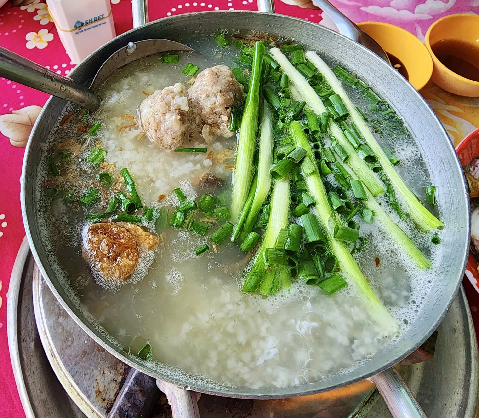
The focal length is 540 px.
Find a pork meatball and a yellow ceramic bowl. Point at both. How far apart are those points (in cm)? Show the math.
Pork meatball: at (214, 100), depth ≈ 29.2 cm
Yellow ceramic bowl: at (402, 50), depth ≈ 36.2 cm
Gap across the image ≈ 13.3 cm
Depth gap = 36.2 - 29.2 = 7.0 cm
Total distance = sqrt(gap across the image^2 + depth gap^2) = sqrt(13.3^2 + 7.0^2) = 15.0 cm
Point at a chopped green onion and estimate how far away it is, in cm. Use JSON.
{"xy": [131, 187], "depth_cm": 28.1}
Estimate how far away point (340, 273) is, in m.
0.263
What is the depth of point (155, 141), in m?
0.295
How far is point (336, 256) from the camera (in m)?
0.263
